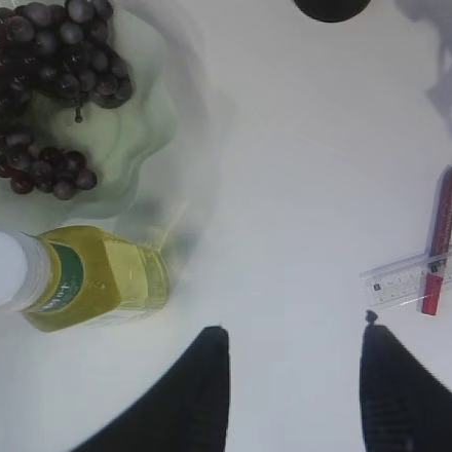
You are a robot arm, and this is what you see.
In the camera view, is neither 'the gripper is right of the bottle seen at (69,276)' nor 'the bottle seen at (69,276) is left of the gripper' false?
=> yes
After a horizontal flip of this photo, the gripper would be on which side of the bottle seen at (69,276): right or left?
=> left
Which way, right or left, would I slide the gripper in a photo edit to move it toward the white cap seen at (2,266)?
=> left
